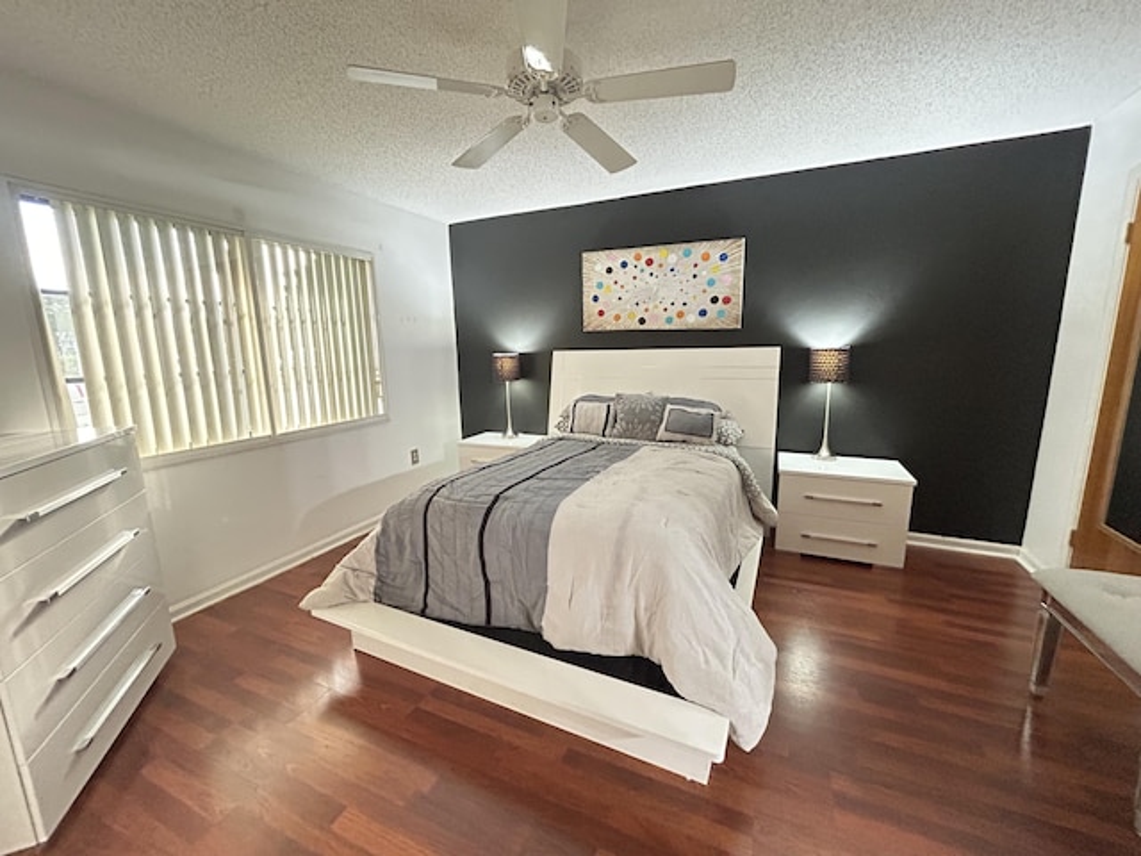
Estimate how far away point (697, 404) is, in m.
3.090
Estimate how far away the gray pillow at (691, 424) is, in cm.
291.4
